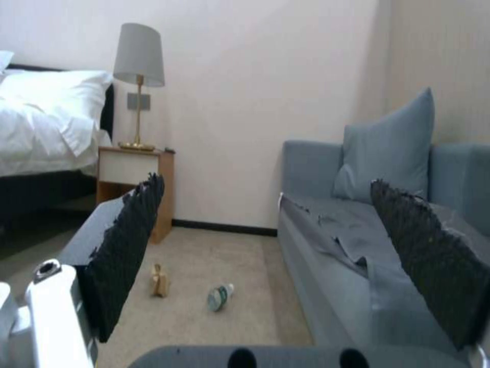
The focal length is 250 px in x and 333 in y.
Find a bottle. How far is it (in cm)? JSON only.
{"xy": [220, 296], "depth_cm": 99.0}
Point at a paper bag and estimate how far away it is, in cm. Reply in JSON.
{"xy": [160, 280], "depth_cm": 105.0}
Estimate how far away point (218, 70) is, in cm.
193.4
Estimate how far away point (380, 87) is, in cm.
193.8
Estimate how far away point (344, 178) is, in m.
1.661
